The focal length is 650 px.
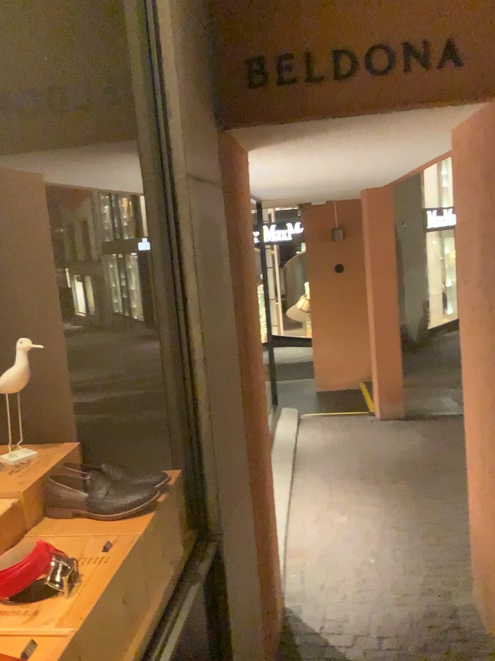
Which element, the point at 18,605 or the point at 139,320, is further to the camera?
the point at 139,320

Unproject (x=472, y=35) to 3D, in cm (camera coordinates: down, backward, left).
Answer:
(-95, -203, -73)

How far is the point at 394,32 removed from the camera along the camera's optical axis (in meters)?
2.06

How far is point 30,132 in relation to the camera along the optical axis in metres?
1.72

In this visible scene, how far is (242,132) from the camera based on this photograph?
2.22 meters

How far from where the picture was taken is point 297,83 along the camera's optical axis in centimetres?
211

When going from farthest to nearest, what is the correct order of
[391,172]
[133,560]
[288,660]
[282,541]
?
[391,172] > [282,541] > [288,660] > [133,560]

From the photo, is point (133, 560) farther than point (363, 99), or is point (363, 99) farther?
point (363, 99)

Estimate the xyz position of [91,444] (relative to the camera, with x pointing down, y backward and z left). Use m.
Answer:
(0.32, -1.83, 0.44)

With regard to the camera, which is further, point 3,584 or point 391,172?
point 391,172

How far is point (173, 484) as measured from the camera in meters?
1.74

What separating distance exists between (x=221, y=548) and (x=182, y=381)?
521 mm

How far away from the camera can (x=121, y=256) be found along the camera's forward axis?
174 cm

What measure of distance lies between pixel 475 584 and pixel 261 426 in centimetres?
110

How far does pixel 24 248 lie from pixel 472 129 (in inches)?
61.4

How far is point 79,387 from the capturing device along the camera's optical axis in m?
1.81

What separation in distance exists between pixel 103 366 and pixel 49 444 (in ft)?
0.90

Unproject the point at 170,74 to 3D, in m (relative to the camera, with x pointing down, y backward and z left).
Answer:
(-0.66, -1.64, 0.20)

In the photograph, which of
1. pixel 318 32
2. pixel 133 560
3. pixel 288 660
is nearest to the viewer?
pixel 133 560

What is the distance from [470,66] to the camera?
6.73 ft

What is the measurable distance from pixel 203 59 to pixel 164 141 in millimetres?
572

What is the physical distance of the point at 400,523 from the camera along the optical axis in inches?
160

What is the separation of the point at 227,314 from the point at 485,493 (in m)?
1.26
